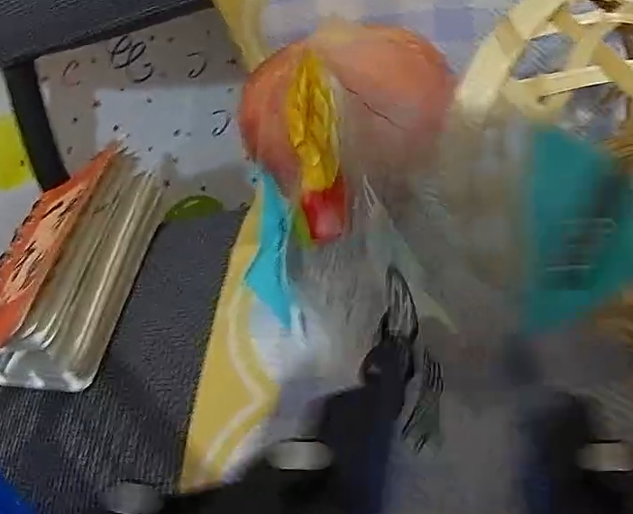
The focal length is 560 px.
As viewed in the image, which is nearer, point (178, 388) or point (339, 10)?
point (178, 388)

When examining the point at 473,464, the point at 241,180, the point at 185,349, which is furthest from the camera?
the point at 241,180

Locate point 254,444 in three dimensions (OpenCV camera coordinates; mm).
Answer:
(-20, 54, 157)

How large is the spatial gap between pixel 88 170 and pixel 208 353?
110 mm

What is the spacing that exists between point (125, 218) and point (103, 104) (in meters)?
0.134

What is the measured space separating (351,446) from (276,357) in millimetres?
88

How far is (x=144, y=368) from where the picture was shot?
0.190 m

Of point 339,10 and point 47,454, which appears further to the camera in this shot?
point 339,10

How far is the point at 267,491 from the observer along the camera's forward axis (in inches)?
3.06

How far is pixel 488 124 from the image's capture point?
3.92 inches

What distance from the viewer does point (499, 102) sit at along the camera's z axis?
0.318ft

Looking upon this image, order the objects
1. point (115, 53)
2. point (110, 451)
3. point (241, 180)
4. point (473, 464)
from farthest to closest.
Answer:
point (241, 180), point (115, 53), point (110, 451), point (473, 464)

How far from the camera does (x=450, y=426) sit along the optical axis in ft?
0.460

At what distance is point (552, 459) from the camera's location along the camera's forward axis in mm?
79

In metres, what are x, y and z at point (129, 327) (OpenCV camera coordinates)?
(-0.073, 0.028, 0.206)

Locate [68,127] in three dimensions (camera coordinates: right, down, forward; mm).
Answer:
(-157, -74, 315)

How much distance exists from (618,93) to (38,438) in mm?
208

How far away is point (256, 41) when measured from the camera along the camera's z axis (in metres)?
0.220

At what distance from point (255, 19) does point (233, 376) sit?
13.7cm

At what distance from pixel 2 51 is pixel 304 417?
0.212 metres

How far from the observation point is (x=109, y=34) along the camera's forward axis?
22.3 cm

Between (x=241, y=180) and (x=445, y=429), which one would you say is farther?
(x=241, y=180)

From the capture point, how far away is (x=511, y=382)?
0.462ft
